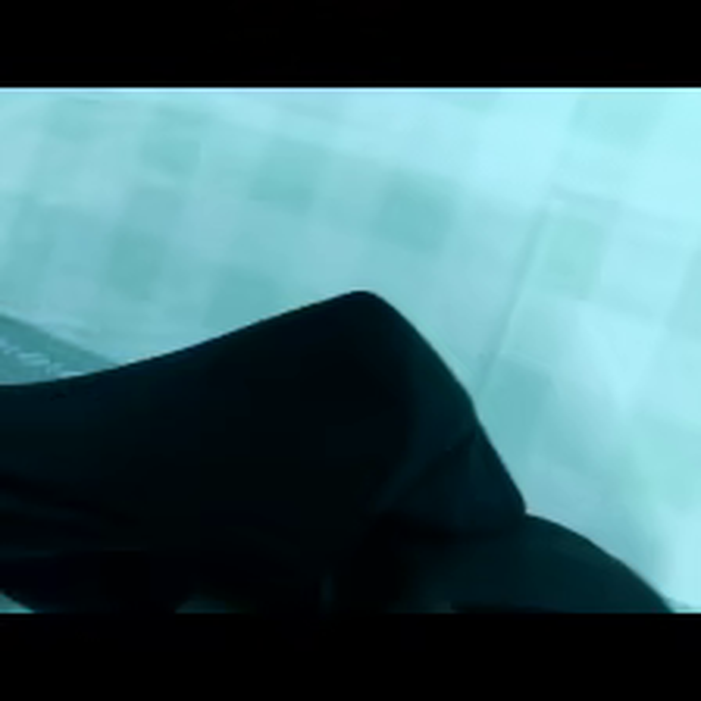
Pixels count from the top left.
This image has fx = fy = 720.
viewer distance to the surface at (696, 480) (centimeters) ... 32.1
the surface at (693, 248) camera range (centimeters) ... 32.4
